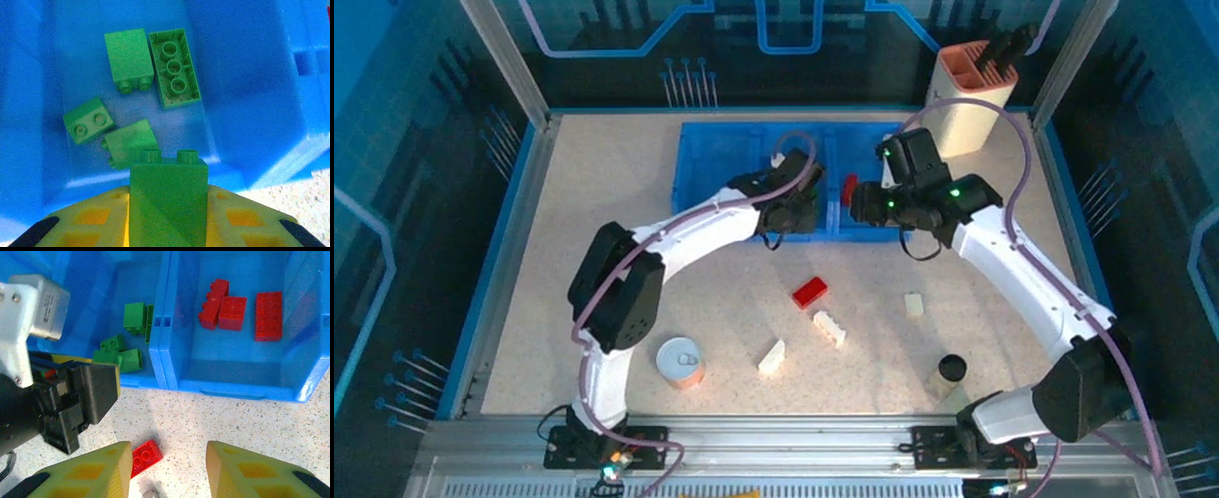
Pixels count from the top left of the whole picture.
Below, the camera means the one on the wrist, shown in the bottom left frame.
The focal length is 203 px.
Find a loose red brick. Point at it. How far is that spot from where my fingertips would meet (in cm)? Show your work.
Where the fingertips would meet: pixel (168, 451), depth: about 9.3 cm
Loose red brick: pixel (146, 457), depth: about 28.4 cm
Ahead = object depth - fingertip depth = 28.4 - 9.3 = 19.1 cm
Right of the fingertips: about -2.9 cm
Down from the fingertips: about 7.9 cm
Straight-line distance = sqrt(ahead^2 + right^2 + down^2) = sqrt(19.1^2 + (-2.9)^2 + 7.9^2) = 20.9 cm
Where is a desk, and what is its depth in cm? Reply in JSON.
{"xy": [232, 415], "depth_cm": 28.1}
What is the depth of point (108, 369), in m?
0.183
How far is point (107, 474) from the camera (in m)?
0.062
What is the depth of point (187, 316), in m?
0.268
